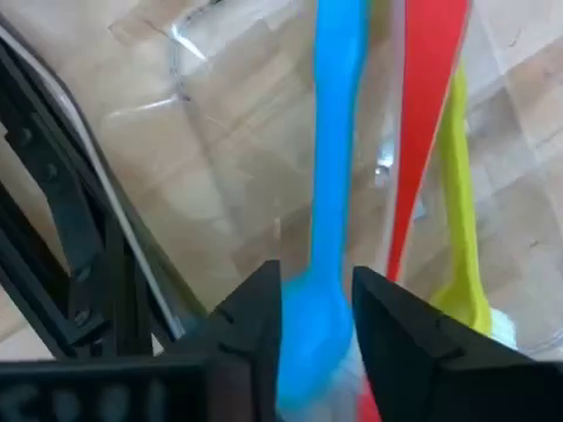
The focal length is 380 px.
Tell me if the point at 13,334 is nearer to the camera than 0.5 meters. yes
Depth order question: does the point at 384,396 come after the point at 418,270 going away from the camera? no
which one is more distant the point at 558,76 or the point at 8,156 the point at 8,156
